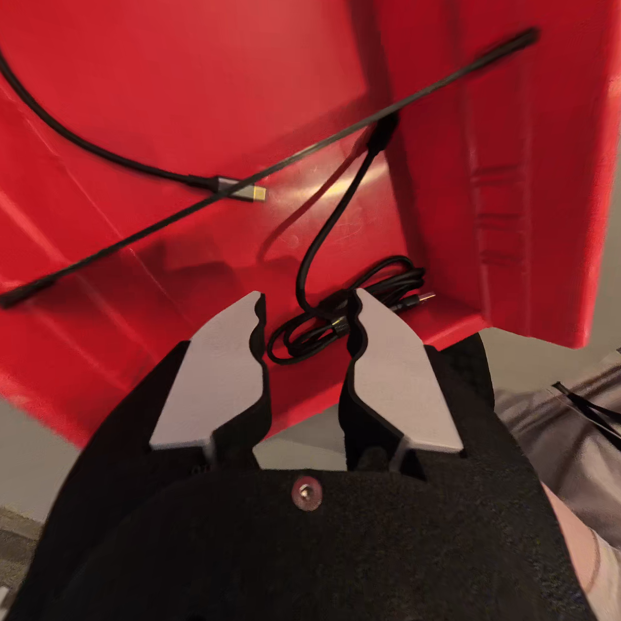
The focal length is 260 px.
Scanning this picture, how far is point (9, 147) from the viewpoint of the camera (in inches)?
4.34

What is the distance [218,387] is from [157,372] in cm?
2.0

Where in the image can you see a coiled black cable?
[312,339]

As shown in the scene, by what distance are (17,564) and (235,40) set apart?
88.74 inches

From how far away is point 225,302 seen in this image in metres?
0.186

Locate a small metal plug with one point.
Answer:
(425, 297)

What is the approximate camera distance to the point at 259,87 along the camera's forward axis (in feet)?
0.464

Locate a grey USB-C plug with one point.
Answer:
(247, 192)

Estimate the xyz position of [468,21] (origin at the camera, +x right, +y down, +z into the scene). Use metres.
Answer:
(0.063, -0.116, 0.105)

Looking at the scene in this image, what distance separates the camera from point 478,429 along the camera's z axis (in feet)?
0.214

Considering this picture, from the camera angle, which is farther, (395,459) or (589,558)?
(589,558)

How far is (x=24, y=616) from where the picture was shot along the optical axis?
3.9 cm

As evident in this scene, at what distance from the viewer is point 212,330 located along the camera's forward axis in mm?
97

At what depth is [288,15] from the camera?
132 mm

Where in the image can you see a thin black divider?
[437,85]

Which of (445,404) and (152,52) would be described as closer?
(445,404)

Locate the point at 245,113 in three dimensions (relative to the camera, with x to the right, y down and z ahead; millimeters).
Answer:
(-36, -109, 145)

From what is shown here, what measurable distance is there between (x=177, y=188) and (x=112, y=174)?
33mm

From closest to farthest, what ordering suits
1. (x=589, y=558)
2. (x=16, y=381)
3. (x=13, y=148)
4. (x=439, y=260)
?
(x=16, y=381) → (x=13, y=148) → (x=439, y=260) → (x=589, y=558)

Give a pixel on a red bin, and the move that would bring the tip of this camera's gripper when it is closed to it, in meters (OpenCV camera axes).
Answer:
(168,101), offset (-0.073, -0.100, -0.008)

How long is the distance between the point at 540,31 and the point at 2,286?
20.0cm

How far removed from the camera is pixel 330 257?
189 mm
